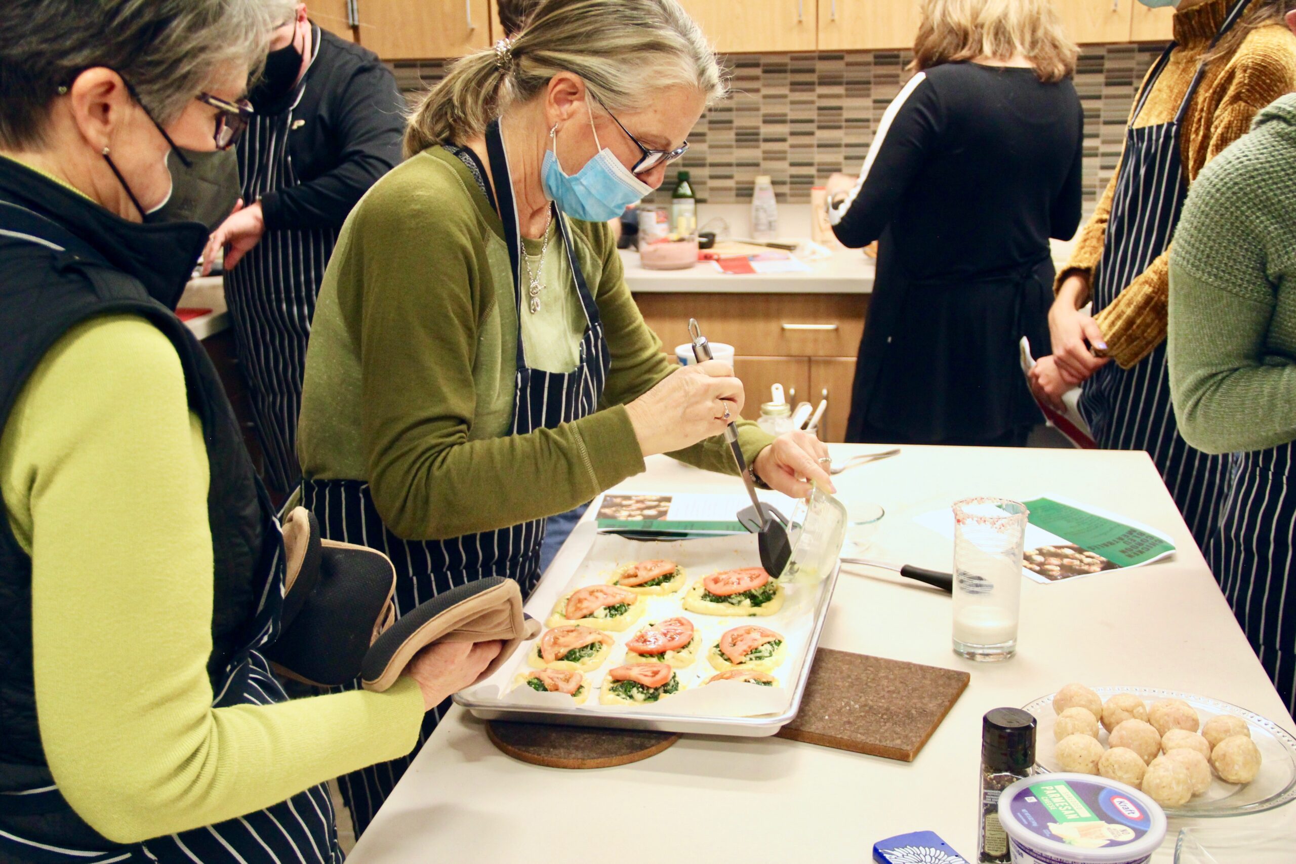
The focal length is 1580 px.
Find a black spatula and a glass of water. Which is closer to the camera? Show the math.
Black spatula: at (758, 510), depth ≈ 178.0 cm
Glass of water: at (988, 577), depth ≈ 151.7 cm
Compare the depths: 151.7 < 178.0
Answer: glass of water
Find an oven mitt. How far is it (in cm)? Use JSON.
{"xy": [329, 604], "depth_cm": 141.5}
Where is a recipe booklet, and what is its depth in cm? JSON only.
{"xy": [1075, 539], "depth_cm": 178.5}
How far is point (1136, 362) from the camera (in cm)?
218.9
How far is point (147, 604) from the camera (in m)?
1.085
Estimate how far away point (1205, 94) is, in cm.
204.4
